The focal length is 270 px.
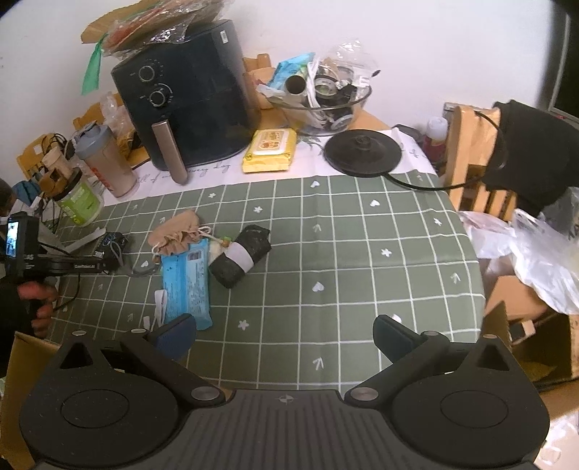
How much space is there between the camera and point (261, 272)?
381 mm

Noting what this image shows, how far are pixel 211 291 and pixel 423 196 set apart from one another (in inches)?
14.73

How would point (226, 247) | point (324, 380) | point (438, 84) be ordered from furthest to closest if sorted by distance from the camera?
point (438, 84), point (226, 247), point (324, 380)

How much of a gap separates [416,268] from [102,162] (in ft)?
2.018

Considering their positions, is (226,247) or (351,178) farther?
(351,178)

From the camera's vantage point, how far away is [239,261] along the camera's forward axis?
359 millimetres

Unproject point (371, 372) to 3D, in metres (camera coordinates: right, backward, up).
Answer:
(0.099, -0.281, -0.139)

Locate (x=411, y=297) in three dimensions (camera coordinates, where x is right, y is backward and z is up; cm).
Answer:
(16.3, -32.3, -5.9)

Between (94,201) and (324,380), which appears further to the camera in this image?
(94,201)

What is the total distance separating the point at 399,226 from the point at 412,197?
0.237 feet

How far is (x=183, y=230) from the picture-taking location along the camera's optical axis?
14.54 inches

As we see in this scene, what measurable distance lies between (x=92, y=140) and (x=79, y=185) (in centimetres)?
12.4

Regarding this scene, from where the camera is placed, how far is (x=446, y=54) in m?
0.532

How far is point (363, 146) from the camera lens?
46.9cm

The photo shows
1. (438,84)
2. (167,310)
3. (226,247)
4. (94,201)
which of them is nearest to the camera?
(167,310)

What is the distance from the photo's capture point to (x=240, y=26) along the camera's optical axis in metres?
0.554

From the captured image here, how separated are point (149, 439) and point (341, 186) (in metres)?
0.460

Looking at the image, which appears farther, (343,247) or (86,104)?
(86,104)

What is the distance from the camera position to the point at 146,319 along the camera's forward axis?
36.2 centimetres

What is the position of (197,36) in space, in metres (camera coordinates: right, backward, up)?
(-0.150, -0.333, 0.365)

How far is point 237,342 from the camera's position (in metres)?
0.328

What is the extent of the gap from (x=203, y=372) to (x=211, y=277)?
0.459 ft

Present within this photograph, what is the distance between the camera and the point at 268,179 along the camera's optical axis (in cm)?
49.3
